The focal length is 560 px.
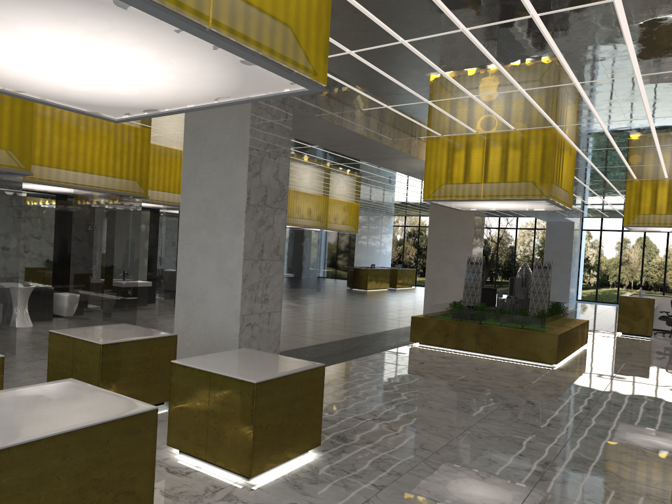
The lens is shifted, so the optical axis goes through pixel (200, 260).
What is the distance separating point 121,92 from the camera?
5895 mm

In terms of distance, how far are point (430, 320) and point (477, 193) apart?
3.73 m

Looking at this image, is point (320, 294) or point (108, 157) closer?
point (108, 157)

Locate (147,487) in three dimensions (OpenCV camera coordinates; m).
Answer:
(-0.46, 1.99, 4.89)

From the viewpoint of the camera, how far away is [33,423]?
14.2ft

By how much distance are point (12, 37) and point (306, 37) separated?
2.51 meters

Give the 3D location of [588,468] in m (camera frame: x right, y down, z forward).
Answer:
(4.96, 2.66, 7.16)

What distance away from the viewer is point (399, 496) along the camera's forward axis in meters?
6.05

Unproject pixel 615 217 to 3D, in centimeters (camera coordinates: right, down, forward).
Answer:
(2824, -292, 3801)

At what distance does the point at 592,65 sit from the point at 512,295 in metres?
10.1

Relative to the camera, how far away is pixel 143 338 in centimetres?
835

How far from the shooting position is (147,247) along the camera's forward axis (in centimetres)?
2198

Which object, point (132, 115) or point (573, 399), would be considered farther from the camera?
point (573, 399)

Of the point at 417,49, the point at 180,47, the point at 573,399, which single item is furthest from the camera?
the point at 573,399

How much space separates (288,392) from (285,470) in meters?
0.93

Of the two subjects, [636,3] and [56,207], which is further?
[56,207]

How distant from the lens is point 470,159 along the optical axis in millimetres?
14878

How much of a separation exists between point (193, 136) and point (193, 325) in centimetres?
365

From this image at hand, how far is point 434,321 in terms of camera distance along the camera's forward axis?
15.8 meters

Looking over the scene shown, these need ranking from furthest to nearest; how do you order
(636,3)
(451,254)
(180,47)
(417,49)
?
(451,254), (417,49), (636,3), (180,47)

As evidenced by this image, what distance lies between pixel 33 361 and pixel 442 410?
7828 mm

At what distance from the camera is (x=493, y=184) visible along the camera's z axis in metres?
14.5

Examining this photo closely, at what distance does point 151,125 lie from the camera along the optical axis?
627 inches
